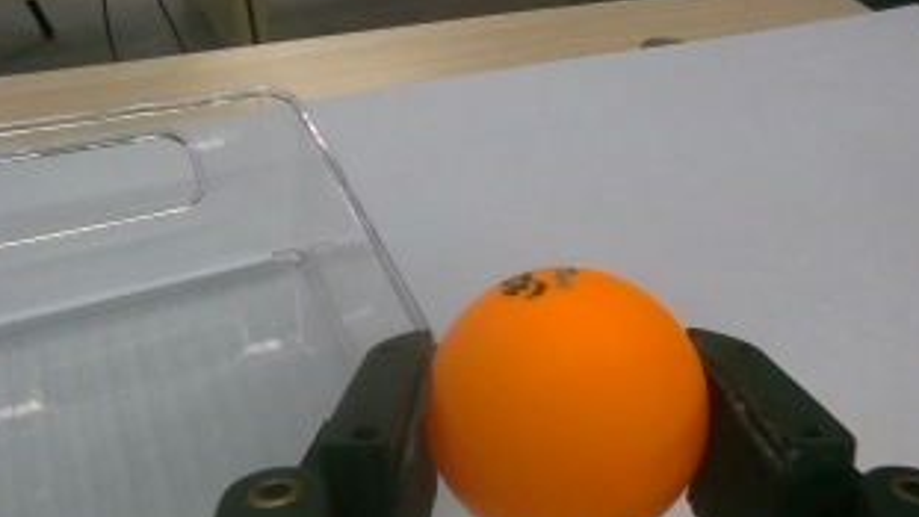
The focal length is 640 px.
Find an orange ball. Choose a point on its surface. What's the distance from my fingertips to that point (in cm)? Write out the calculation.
Where the fingertips would meet: pixel (551, 385), depth ≈ 11.4 cm
Orange ball: pixel (568, 406), depth ≈ 6.8 cm
Ahead = object depth - fingertip depth = 6.8 - 11.4 = -4.6 cm
Right of the fingertips ≈ -0.2 cm
Down from the fingertips ≈ -0.1 cm
Distance = √(ahead² + right² + down²) = √((-4.6)² + (-0.2)² + (-0.1)²) = 4.6 cm
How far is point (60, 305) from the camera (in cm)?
24.5
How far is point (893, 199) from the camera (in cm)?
36.6
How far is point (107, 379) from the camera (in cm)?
23.0
